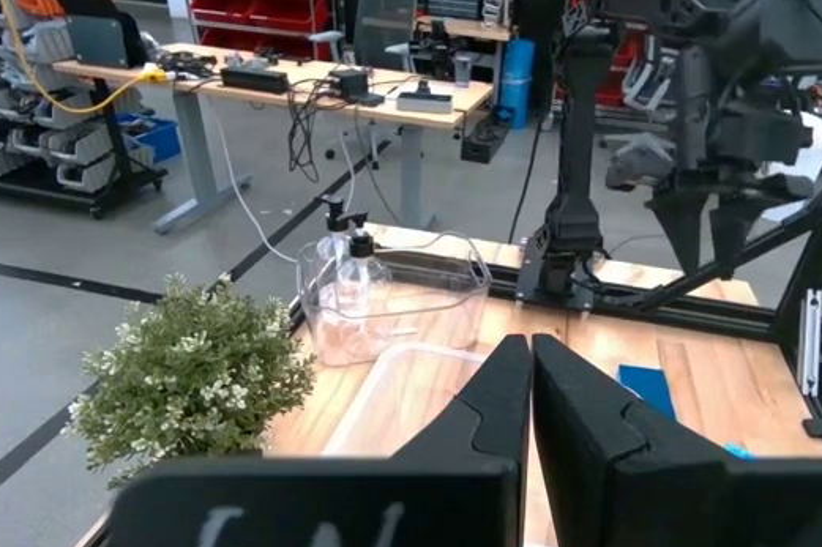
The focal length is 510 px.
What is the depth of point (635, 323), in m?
0.816
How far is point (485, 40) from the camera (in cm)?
377.4
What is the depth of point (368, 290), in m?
0.665
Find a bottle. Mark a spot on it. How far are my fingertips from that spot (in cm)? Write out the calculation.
Where the fingertips would meet: pixel (532, 361), depth ≈ 11.0 cm
Bottle: pixel (363, 275), depth ≈ 65.6 cm
Ahead = object depth - fingertip depth = 65.6 - 11.0 = 54.6 cm
Right of the fingertips ≈ -16.6 cm
Down from the fingertips ≈ -1.6 cm
Total distance = sqrt(ahead^2 + right^2 + down^2) = sqrt(54.6^2 + (-16.6)^2 + (-1.6)^2) = 57.1 cm
